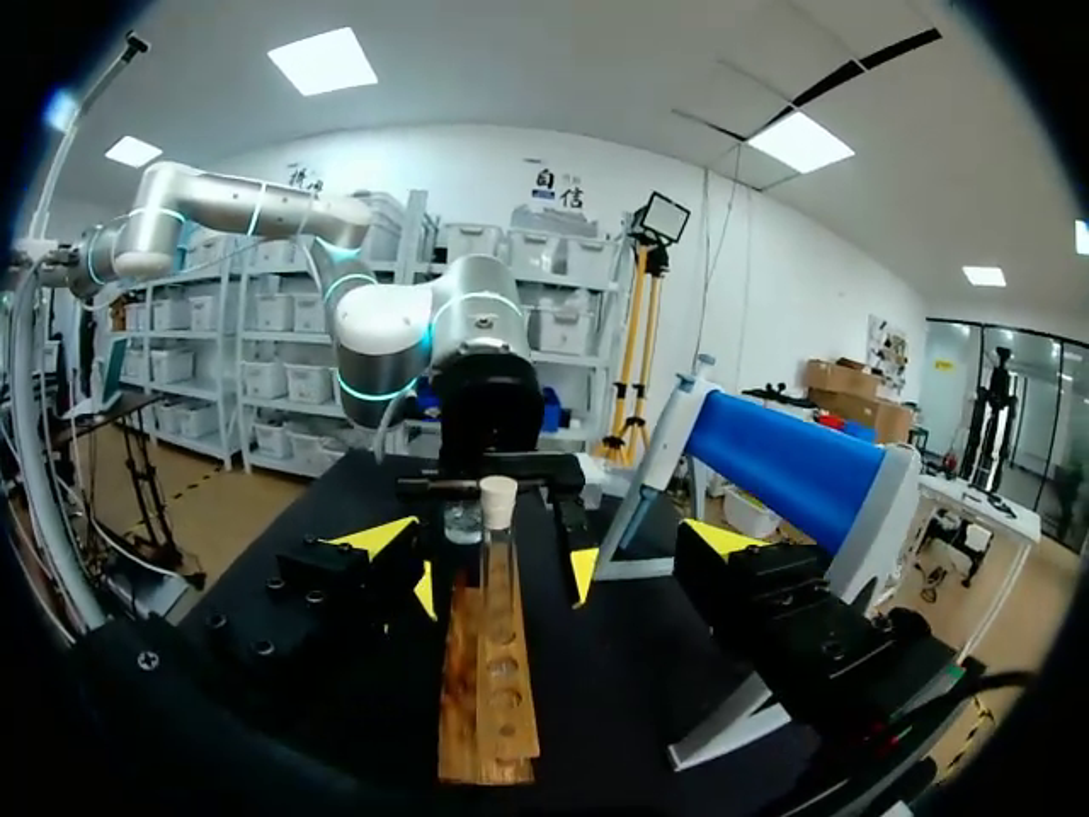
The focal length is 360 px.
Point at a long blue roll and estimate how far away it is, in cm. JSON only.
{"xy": [810, 472], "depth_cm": 18.9}
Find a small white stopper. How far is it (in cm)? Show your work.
Pixel: (497, 489)
Opposite edges: (498, 475), (498, 528)
Size in pixels = 528 - 475 = 53 px
Physical size ~ 3.1 cm
Distance = focal length * physical size / size in pixels = 360 * 3.1 / 53 = 21.1 cm
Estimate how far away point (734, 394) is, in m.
2.69
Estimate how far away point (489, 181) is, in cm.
215.6
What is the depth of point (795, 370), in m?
2.74
